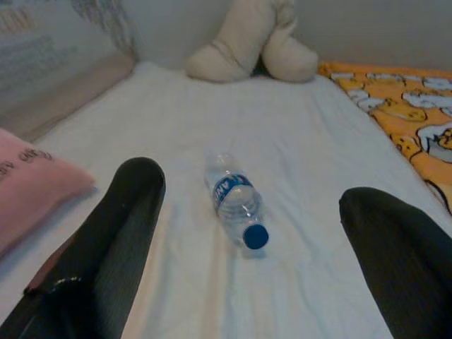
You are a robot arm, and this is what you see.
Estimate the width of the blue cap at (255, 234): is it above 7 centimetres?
nope
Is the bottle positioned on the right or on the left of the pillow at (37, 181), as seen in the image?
right
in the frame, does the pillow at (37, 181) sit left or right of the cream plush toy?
left
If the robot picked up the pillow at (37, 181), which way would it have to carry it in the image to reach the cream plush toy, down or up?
up
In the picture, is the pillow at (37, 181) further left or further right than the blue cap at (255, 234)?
left
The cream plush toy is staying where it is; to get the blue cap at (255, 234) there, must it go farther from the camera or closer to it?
farther
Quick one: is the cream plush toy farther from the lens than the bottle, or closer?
farther
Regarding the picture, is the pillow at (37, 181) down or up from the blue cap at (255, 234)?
up
